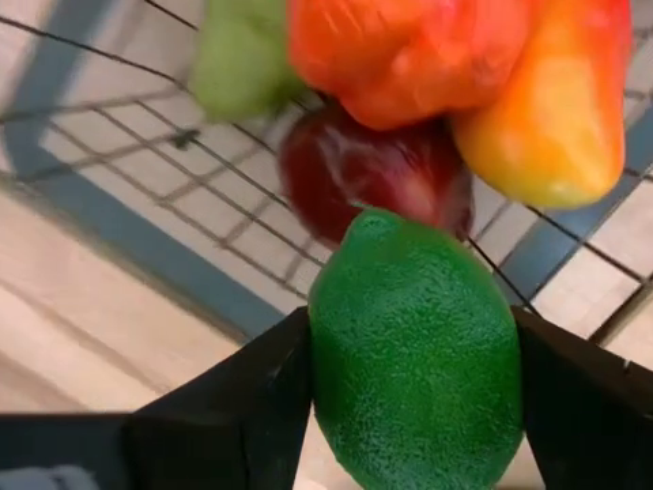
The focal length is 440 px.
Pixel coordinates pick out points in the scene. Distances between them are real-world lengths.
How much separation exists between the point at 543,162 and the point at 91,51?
0.226 metres

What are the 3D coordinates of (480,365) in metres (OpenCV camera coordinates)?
(0.030, 0.023, 0.082)

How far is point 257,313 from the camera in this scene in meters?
0.266

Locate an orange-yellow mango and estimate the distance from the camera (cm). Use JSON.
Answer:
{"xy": [559, 101], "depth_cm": 12.9}

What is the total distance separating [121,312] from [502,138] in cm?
24.0

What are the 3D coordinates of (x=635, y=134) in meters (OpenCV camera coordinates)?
(0.160, -0.057, 0.213)

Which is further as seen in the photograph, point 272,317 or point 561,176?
point 272,317

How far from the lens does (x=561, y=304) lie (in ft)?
0.795

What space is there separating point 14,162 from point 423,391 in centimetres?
26.9

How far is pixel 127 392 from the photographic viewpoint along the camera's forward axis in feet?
0.959

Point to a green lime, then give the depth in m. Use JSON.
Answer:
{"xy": [418, 355], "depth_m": 0.081}

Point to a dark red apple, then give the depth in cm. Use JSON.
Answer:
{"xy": [369, 172], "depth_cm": 15.7}

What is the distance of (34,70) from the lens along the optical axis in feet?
0.791

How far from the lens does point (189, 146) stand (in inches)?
9.55

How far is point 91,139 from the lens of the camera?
0.814 ft

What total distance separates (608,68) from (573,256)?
5.08 inches

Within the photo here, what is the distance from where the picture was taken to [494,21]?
0.358ft

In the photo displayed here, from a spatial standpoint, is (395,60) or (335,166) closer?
(395,60)

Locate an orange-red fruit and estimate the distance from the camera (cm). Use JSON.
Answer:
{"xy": [402, 49], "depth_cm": 10.6}

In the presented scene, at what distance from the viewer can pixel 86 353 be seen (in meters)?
0.287

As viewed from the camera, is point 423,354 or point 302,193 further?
point 302,193
